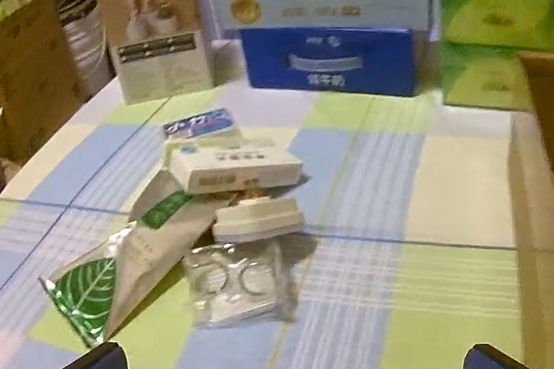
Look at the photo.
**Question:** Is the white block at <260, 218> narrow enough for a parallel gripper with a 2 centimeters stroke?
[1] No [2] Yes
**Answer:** 1

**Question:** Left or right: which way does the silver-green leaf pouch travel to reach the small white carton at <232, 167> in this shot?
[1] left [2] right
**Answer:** 2

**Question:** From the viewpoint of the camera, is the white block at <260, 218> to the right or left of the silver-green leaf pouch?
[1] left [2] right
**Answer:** 2

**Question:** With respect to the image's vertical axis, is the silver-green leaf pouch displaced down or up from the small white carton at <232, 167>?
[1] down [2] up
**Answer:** 1

